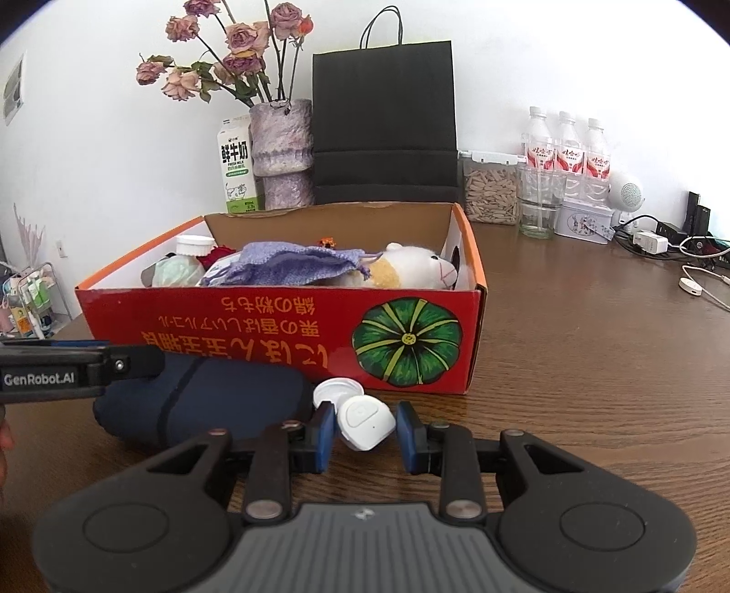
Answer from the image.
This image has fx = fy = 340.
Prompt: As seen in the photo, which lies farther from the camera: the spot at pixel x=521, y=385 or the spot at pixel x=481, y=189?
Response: the spot at pixel x=481, y=189

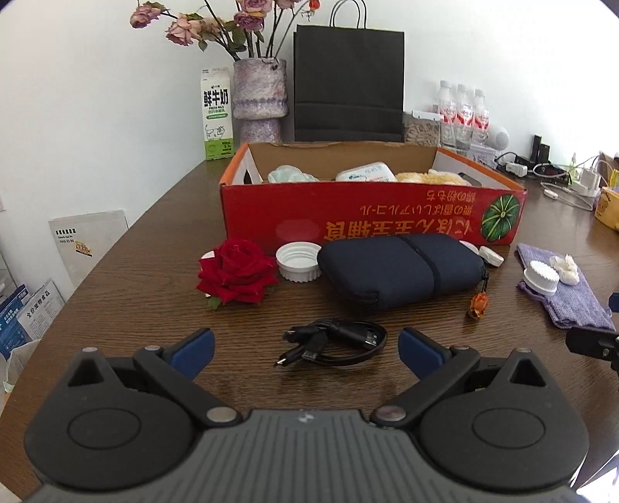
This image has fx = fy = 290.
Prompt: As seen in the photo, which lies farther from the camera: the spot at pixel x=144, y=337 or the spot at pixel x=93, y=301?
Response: the spot at pixel x=93, y=301

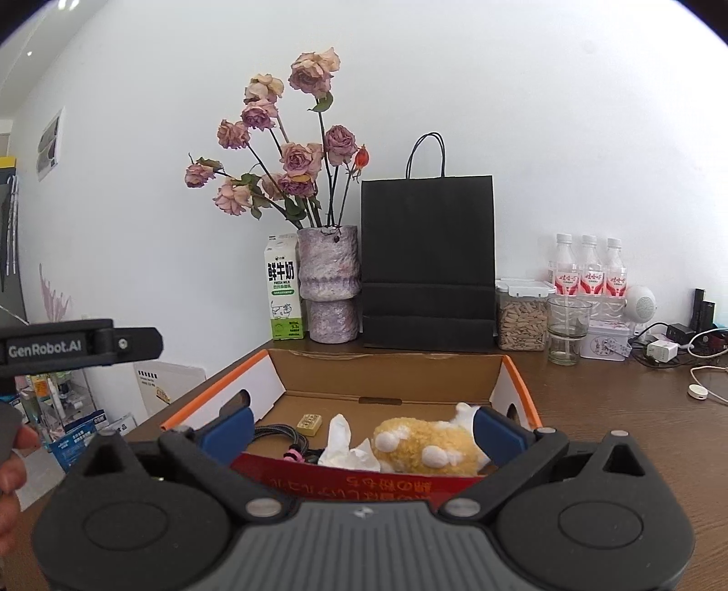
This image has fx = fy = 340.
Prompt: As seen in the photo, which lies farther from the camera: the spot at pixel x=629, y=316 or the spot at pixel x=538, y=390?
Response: the spot at pixel x=629, y=316

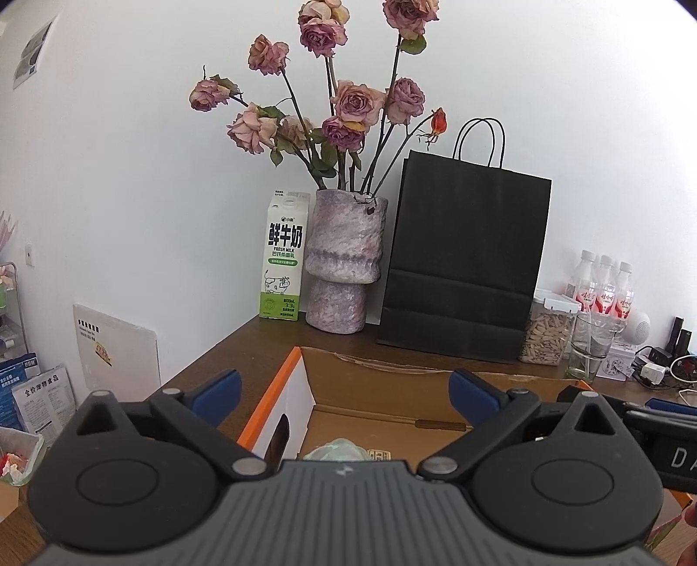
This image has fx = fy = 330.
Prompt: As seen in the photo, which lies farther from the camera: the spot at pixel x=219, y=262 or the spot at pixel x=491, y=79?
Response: the spot at pixel x=219, y=262

